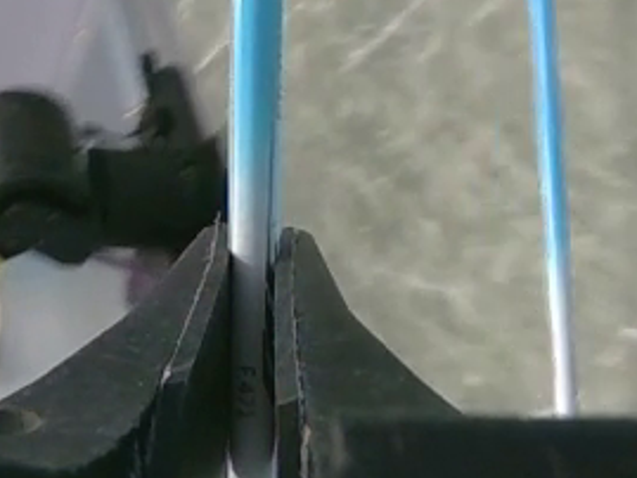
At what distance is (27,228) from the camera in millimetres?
491

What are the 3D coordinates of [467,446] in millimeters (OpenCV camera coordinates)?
(5, 7, 34)

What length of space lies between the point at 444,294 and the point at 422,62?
0.328 ft

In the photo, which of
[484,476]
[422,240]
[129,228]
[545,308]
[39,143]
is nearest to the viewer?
[484,476]

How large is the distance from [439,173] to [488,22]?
6.6 cm

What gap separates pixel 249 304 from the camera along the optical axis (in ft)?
0.399

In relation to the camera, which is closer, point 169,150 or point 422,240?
point 422,240

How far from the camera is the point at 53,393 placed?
0.083 m

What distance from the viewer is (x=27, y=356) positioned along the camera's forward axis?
34.79 inches

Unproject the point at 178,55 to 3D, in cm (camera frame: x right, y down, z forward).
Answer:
(-9.5, -12.5, 62.2)

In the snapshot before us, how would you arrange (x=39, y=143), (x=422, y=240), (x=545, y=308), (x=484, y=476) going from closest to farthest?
(x=484, y=476), (x=545, y=308), (x=422, y=240), (x=39, y=143)

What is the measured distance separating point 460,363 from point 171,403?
30.0cm

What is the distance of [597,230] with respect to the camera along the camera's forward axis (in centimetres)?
31.8

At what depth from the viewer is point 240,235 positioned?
0.127 meters

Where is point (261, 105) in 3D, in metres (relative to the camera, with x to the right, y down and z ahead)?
(-0.007, -0.018, 0.120)

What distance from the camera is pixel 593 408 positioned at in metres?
0.317

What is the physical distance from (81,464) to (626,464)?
0.074ft

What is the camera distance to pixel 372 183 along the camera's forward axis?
1.401 feet

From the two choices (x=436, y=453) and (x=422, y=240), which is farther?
(x=422, y=240)

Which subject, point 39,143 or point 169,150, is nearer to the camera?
point 39,143

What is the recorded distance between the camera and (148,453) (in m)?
0.065

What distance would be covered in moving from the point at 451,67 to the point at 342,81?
0.082 metres

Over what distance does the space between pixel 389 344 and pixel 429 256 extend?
0.046 meters
